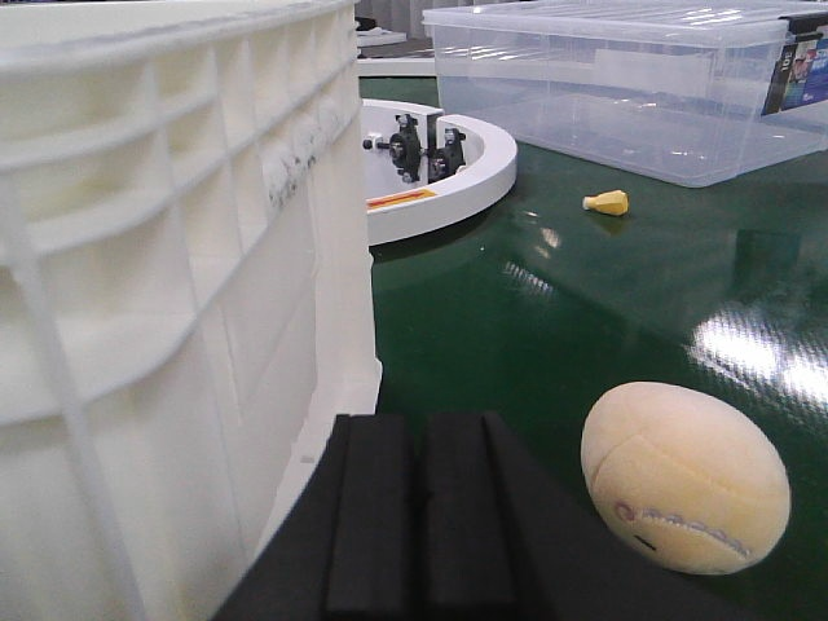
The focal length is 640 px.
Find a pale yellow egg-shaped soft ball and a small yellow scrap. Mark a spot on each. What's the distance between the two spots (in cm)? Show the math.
Pale yellow egg-shaped soft ball: at (685, 479), depth: about 24.4 cm
Small yellow scrap: at (607, 202), depth: about 66.0 cm
Gap in the image plane: about 18.8 cm
Depth gap = 66.0 - 24.4 = 41.6 cm
Total distance = sqrt(gap in the image plane^2 + depth gap^2) = sqrt(18.8^2 + 41.6^2) = 45.7 cm
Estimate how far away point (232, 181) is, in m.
0.148
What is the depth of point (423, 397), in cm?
38.8
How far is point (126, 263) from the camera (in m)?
0.110
